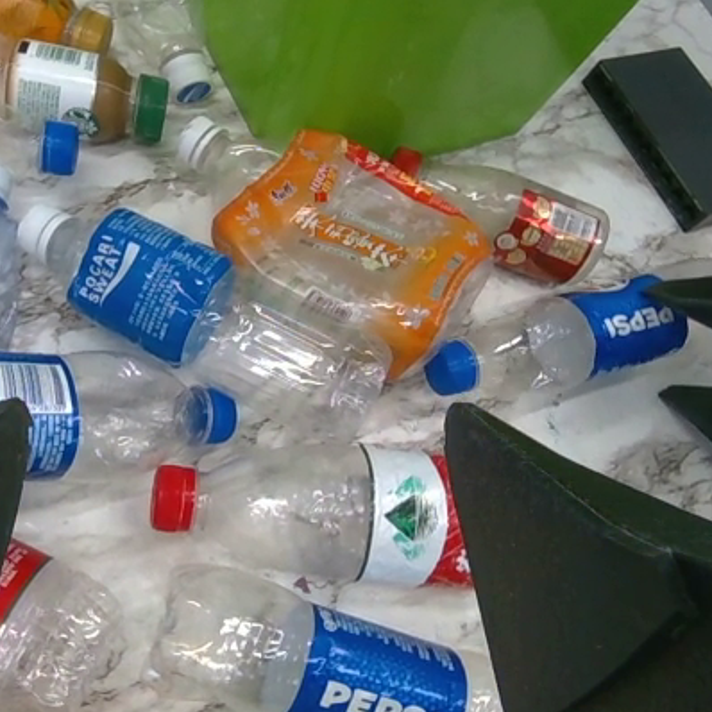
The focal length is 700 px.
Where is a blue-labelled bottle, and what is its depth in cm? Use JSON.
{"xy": [569, 339], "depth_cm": 40.8}
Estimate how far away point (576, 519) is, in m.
0.09
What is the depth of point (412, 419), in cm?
42.4
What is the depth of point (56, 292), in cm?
40.7
